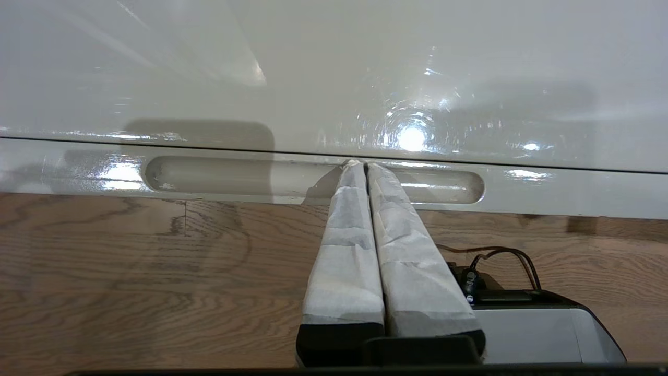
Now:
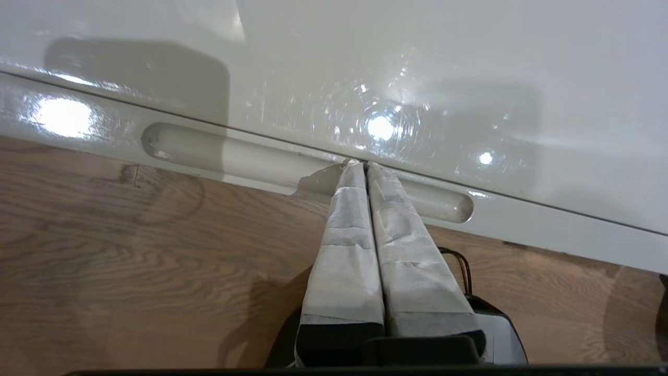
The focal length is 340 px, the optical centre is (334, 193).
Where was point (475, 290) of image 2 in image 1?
[544, 286]
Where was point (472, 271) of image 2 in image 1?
[537, 267]
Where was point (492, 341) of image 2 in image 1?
[575, 337]
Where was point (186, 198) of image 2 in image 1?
[232, 239]
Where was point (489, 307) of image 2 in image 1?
[563, 300]
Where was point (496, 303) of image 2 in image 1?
[572, 298]
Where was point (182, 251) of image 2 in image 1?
[237, 291]
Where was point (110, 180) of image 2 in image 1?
[163, 234]
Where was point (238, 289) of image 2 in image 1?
[295, 320]
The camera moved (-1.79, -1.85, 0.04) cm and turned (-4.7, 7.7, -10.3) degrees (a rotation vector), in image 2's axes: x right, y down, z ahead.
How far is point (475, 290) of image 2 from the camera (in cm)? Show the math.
Match in image 1: (544, 286)
Lens distortion: small
Corrected for the turn = (544, 286) rotated by (4.7, -7.7, 10.3) degrees = (467, 281)
Parallax in y = 281 - 290 = -9 px, too small to triangulate
Depth by eye: about 86.4 cm
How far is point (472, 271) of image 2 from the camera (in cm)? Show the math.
Match in image 1: (537, 267)
Lens distortion: small
Corrected for the turn = (537, 267) rotated by (4.7, -7.7, 10.3) degrees = (464, 263)
Parallax in x = 464 - 472 = -8 px, too small to triangulate
Depth by eye: about 85.5 cm
